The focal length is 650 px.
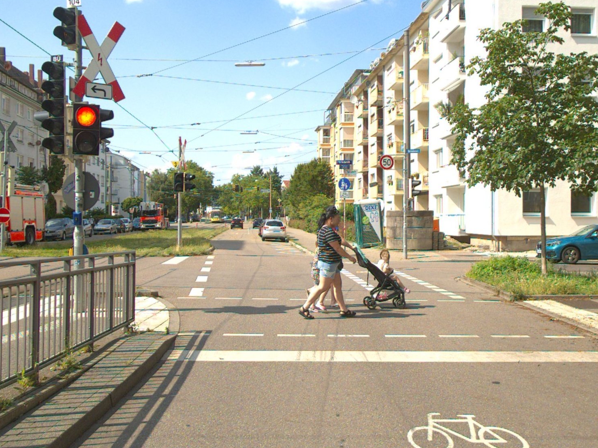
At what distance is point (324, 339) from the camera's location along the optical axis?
317 inches

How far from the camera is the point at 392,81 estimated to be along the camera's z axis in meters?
51.9

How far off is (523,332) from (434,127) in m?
34.5

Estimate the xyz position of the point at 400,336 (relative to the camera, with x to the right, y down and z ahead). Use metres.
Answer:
(1.30, 1.36, 8.33)

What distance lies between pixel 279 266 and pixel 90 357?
14995mm

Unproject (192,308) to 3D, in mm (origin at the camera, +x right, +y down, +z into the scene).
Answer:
(-1767, 1332, 10885)

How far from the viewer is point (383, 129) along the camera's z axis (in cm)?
5848

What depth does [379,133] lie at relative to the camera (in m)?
59.5

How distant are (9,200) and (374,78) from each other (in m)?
39.2

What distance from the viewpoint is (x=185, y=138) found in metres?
26.9

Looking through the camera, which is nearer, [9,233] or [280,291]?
[280,291]

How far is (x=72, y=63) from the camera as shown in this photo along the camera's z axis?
33.2 ft

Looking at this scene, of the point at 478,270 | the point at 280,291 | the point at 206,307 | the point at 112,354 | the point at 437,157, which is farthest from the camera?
the point at 437,157

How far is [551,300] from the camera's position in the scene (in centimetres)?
1202

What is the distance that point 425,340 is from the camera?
8048 mm

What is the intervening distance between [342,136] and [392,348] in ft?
225

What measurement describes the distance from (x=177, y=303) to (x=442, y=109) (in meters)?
29.9

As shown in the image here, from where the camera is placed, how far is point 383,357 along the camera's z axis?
23.3 feet

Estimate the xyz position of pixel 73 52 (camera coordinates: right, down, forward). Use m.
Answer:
(-3.43, -2.48, 9.95)

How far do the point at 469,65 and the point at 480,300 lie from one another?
6675 millimetres

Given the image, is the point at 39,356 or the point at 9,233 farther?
the point at 9,233

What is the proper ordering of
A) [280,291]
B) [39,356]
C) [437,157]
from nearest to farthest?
[39,356] < [280,291] < [437,157]

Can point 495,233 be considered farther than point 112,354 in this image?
Yes
